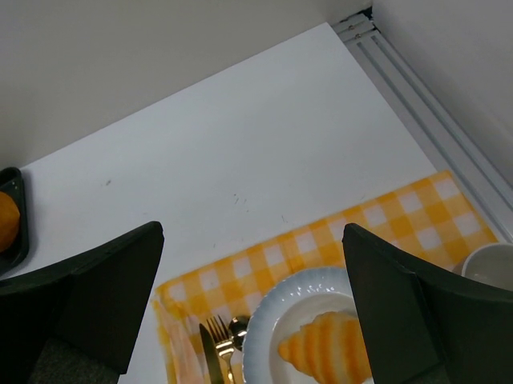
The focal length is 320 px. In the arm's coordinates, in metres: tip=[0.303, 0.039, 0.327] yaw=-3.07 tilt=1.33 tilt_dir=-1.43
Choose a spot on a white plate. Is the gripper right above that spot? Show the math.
White plate: at (313, 292)
Where the gripper would land: (326, 300)
Offset right in the image ≈ -0.015 m
Offset up in the image ≈ 0.010 m
Image right, in the arm's axes = (cos(yaw), sin(yaw)) = (cos(-3.07), sin(-3.07)) = (-0.997, -0.072)
Image up, in the arm's axes = (-sin(yaw), cos(yaw)) = (0.072, -0.997)
Move = offset right × image right + offset up × image up = -0.015 × (-0.997, -0.072) + 0.010 × (0.072, -0.997) = (0.016, -0.009) m
New position = tip + move = (0.303, 0.039) + (0.016, -0.009) = (0.319, 0.030) m
Distance to move = √(0.016² + (-0.009)²) = 0.018 m
Lined up (within 0.02 m)? 0.018 < 0.02, so yes
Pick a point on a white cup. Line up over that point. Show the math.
White cup: at (489, 266)
Where the gripper would land: (326, 300)
Offset right in the image ≈ 0.181 m
Offset up in the image ≈ 0.027 m
Image right, in the arm's axes = (cos(yaw), sin(yaw)) = (cos(-3.07), sin(-3.07)) = (-0.997, -0.072)
Image up, in the arm's axes = (-sin(yaw), cos(yaw)) = (0.072, -0.997)
Move = offset right × image right + offset up × image up = 0.181 × (-0.997, -0.072) + 0.027 × (0.072, -0.997) = (-0.179, -0.040) m
New position = tip + move = (0.303, 0.039) + (-0.179, -0.040) = (0.124, -0.001) m
Distance to move = √((-0.179)² + (-0.040)²) = 0.183 m
Already lined up (within 0.02 m)? 0.183 ≥ 0.02, so no
